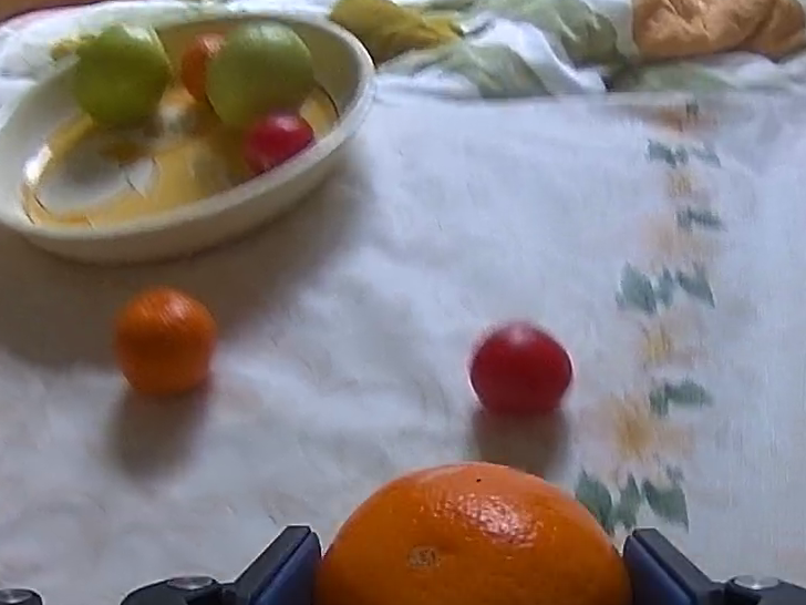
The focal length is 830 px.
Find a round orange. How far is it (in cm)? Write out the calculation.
Pixel: (163, 329)
Endpoints: (166, 288), (166, 395)
Span in the image = 395 − 288 = 107 px
True span ≈ 3.6 cm
Distance from the camera = focal length × true span / span in the image = 830 × 3.6 / 107 = 27.9 cm
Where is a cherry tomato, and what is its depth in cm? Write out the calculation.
Pixel: (519, 373)
Endpoints: (469, 368), (572, 368)
Span in the image = 572 − 469 = 103 px
True span ≈ 3.2 cm
Distance from the camera = focal length × true span / span in the image = 830 × 3.2 / 103 = 25.8 cm
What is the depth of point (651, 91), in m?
0.763
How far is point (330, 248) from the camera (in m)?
0.325
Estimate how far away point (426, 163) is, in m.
0.364
